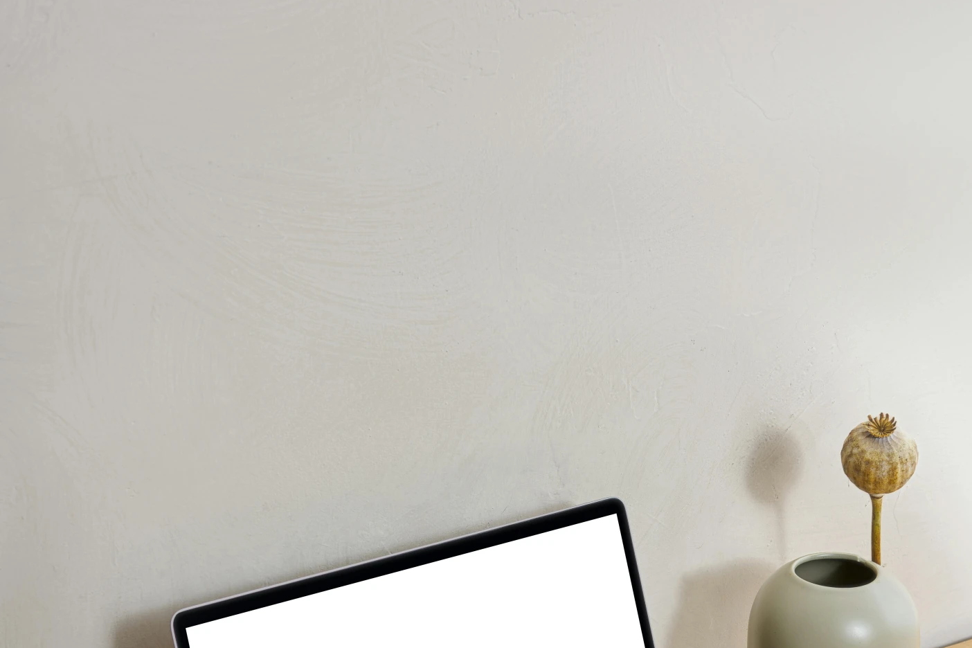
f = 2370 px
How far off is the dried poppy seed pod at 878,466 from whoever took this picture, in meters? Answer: 1.657
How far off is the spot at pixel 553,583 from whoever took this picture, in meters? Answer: 1.578
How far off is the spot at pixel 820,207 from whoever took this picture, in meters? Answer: 1.678
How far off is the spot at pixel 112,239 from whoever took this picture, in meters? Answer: 1.426
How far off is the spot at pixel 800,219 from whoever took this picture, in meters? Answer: 1.672
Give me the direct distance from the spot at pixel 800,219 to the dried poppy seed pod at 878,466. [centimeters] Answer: 18.5
